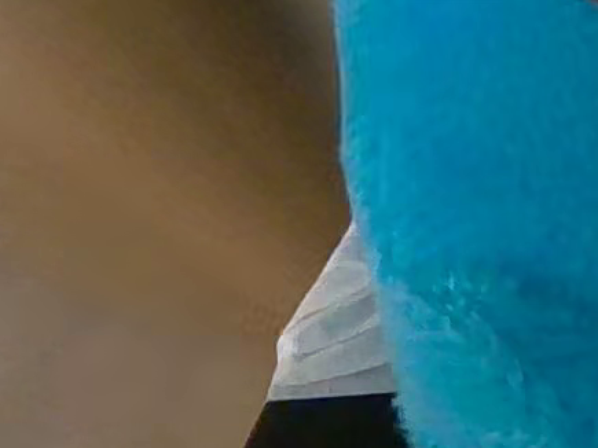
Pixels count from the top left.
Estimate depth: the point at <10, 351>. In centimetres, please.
104.5
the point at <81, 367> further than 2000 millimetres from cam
no
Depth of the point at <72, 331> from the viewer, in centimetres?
102.7
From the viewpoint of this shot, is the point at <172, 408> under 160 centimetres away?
yes
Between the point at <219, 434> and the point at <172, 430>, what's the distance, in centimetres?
5.0
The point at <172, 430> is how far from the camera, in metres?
0.947
